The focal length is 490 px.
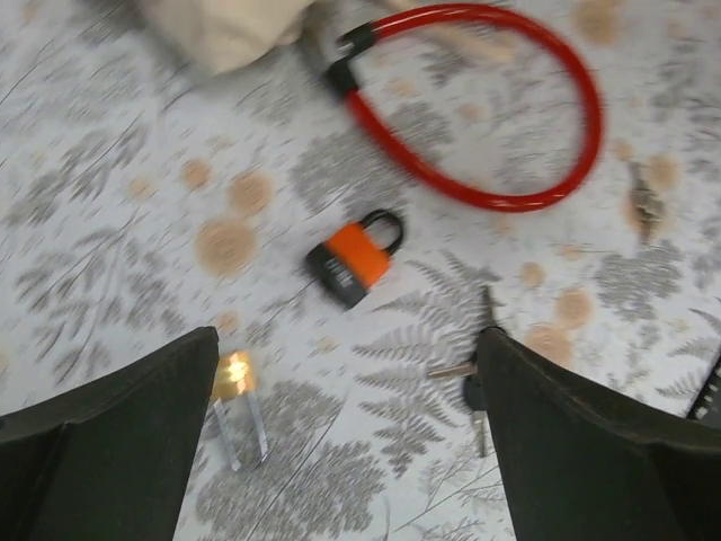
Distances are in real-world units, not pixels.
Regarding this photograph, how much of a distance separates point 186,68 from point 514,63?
0.257 metres

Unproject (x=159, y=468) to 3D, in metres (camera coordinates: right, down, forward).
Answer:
(-0.045, 0.044, 0.106)

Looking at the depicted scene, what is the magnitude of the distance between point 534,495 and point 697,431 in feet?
0.128

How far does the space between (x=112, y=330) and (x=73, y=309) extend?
0.028m

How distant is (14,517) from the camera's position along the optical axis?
61 millimetres

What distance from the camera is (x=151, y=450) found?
0.101 meters

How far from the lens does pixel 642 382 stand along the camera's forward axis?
357 mm

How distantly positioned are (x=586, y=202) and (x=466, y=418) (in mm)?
194

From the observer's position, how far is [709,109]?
0.421 meters

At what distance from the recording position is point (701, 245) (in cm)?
39.1

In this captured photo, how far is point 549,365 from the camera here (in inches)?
4.32

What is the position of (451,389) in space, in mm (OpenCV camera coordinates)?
(62, 81, 331)

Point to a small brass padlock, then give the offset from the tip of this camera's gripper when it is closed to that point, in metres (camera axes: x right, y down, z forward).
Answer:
(234, 378), offset (-0.074, 0.046, 0.148)

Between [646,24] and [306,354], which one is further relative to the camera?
[646,24]

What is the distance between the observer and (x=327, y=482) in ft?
1.000

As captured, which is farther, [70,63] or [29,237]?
[70,63]

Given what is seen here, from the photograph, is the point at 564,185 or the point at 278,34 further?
the point at 564,185

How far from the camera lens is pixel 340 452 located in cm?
31.0
